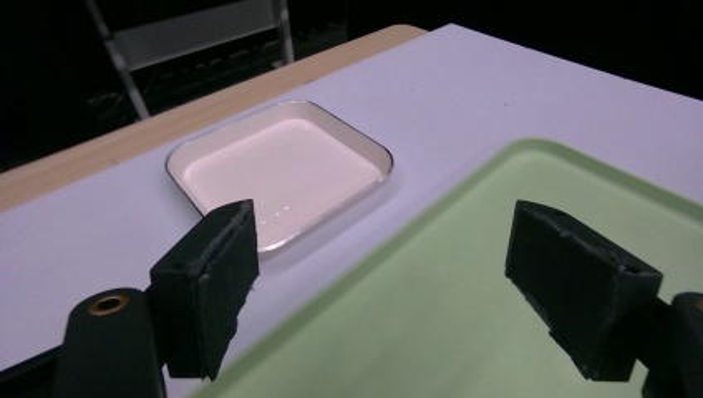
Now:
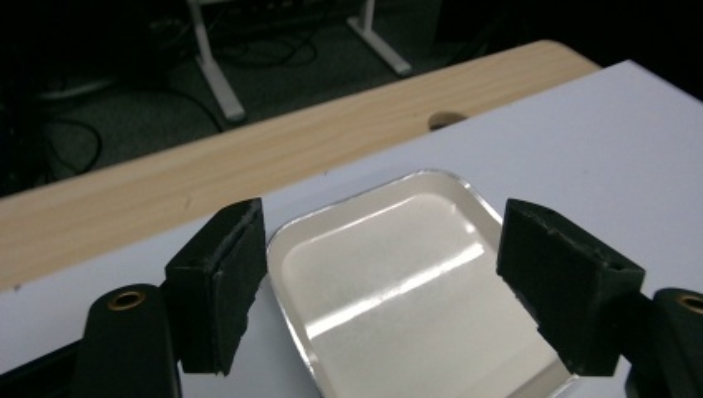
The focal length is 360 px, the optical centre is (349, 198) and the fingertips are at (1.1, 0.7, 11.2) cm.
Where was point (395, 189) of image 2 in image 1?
[267, 116]
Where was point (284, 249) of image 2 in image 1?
[184, 164]
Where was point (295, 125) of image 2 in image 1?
[199, 105]
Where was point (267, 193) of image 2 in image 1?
[173, 139]
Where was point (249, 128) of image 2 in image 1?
[162, 114]
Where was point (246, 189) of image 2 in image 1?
[160, 148]
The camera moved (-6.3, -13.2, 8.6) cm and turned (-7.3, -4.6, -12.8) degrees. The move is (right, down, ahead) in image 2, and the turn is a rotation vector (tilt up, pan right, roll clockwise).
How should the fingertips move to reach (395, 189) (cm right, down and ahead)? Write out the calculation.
Same point in image 1: (267, 116)
Lens distortion: small
Without the rotation = (267, 116) rotated by (7.3, 4.6, 12.8) degrees = (320, 54)
Parallax in y = 54 - 189 = -135 px
Pixels from centre = 54 - 198 = -144 px
Depth = (focal length × move down - pixels from centre × move ahead) / parallax = (360 × (-13.2) - (-144) × 8.6) / (-135) = (-4752 - (-1238.4)) / (-135) = -3513.6 / (-135) = 26.0 cm
Right of the camera = (x - centre x) × depth / focal length = (395 - 349) × 26.0 / 360 = 3.3 cm
Down from the camera = (y - centre y) × depth / focal length = (189 - 198) × 26.0 / 360 = -0.7 cm
From the fingertips = (right, down, depth) - fingertips = (3.3, -0.7, 26.0) - (1.1, 0.7, 11.2) = (2.2, -1.4, 14.8) cm
Would closing now pinch that exact spot? no
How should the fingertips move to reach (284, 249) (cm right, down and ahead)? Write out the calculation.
Same point in image 1: (184, 164)
Lens distortion: small
Without the rotation = (184, 164) rotated by (7.3, 4.6, 12.8) degrees = (230, 86)
Parallax in y = 86 - 249 = -163 px
Pixels from centre = 86 - 198 = -112 px
Depth = (focal length × move down - pixels from centre × move ahead) / parallax = (360 × (-13.2) - (-112) × 8.6) / (-163) = (-4752 - (-963.2)) / (-163) = -3788.8 / (-163) = 23.2 cm
Right of the camera = (x - centre x) × depth / focal length = (284 - 349) × 23.2 / 360 = -4.2 cm
Down from the camera = (y - centre y) × depth / focal length = (249 - 198) × 23.2 / 360 = 3.3 cm
From the fingertips = (right, down, depth) - fingertips = (-4.2, 3.3, 23.2) - (1.1, 0.7, 11.2) = (-5.3, 2.6, 12.0) cm
Would closing now pinch that exact spot? no
